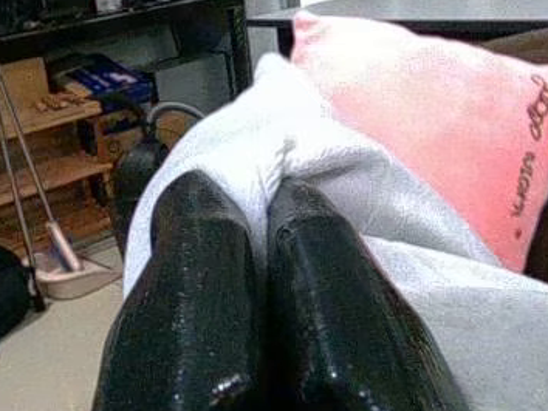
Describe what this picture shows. A black two-fingered gripper grasps a white cloth beside a pink cushion with dark writing on it, with wooden shelves and a dustpan on the floor in the background.
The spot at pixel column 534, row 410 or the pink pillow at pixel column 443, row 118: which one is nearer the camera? the spot at pixel column 534, row 410
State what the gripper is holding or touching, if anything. The gripper's two black fingers are pinching a fold of white cloth.
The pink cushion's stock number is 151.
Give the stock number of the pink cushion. The pink cushion's stock number is 151.
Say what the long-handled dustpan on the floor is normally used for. Collecting swept-up dirt
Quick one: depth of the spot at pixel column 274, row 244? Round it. about 8 centimetres
